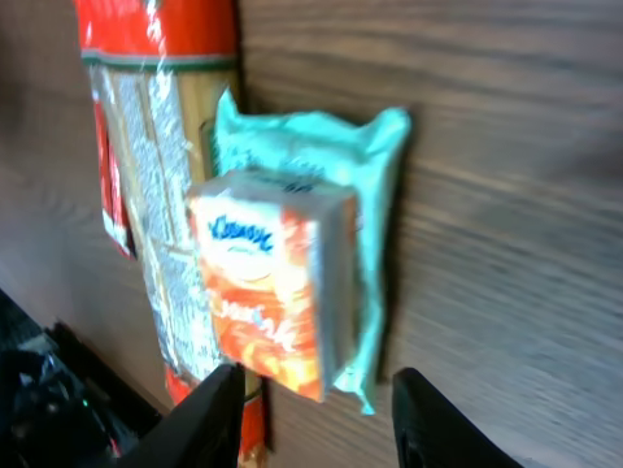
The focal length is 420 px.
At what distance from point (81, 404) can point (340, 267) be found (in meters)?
0.406

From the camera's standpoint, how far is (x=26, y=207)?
44.5 cm

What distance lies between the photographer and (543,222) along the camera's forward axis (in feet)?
0.398

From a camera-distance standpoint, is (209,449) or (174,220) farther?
(174,220)

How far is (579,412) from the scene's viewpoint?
0.135 m

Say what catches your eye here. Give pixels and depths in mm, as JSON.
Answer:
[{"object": "noodle packet", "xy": [149, 117], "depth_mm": 169}]

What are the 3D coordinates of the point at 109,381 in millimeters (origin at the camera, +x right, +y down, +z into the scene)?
(-212, 155, 445)

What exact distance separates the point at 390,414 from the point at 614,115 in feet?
0.494

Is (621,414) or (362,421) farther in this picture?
(362,421)

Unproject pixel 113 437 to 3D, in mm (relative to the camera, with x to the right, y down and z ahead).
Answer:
(-198, 204, 424)

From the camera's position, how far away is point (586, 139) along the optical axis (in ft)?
0.351

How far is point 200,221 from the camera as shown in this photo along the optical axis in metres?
0.140

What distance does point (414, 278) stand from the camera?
0.518ft

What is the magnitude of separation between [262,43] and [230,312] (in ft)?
0.340

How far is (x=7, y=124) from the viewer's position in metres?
0.390

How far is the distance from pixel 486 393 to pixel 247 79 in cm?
15.6

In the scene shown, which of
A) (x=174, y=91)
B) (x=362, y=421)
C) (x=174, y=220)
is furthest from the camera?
(x=362, y=421)

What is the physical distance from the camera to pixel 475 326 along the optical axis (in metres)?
0.149
